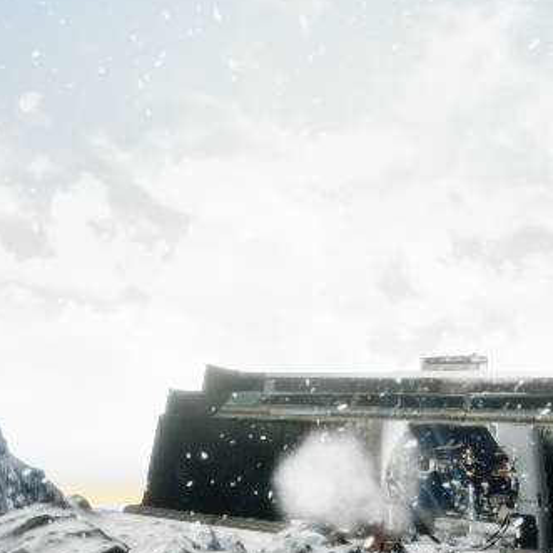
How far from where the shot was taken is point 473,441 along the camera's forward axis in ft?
71.7

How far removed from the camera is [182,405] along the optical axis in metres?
21.2

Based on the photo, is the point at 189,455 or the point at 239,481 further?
the point at 189,455

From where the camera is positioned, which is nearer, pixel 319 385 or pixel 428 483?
pixel 319 385

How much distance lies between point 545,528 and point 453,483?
8.10m

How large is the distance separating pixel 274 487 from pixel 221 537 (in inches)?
86.0

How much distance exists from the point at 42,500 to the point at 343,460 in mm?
9258

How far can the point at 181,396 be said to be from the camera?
21.6m

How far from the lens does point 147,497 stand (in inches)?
789

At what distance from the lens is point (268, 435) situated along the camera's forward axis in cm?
1812

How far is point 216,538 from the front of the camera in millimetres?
14411

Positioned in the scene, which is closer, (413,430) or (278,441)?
(278,441)

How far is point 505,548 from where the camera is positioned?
1297cm

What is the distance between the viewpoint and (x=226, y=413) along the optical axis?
19712 mm

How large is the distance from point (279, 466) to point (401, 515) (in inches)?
269

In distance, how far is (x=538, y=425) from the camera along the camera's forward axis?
46.1ft

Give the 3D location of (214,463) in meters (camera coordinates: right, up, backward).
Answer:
(-1.74, -5.76, -18.95)

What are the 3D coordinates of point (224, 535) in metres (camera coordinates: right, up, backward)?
(-1.16, -6.66, -16.06)

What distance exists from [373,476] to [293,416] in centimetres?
346

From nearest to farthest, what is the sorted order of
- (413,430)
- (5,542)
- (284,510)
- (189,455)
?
(5,542)
(284,510)
(189,455)
(413,430)

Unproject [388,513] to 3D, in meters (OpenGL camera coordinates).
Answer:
(3.18, -6.18, -15.51)

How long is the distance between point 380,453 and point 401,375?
4.34m

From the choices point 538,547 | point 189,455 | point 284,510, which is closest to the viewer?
point 538,547
